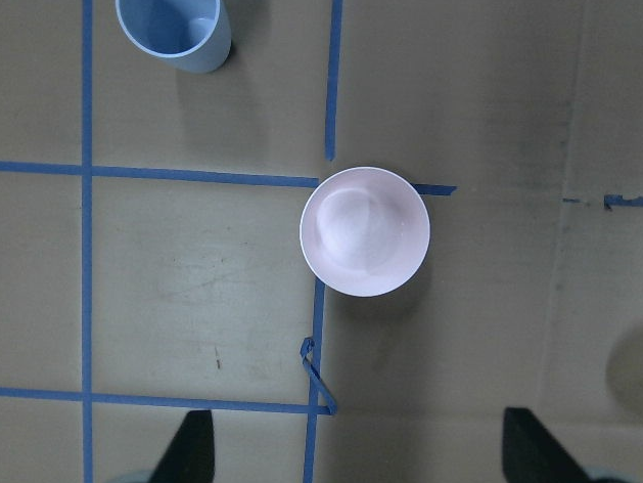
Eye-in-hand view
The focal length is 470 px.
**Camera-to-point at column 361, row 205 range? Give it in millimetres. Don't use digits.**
four hundred seventy millimetres

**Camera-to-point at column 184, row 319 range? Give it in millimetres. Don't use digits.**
four hundred ninety-one millimetres

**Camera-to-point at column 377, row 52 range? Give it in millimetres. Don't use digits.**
four hundred fifty-four millimetres

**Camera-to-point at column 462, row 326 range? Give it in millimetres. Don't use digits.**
four hundred eighty-eight millimetres

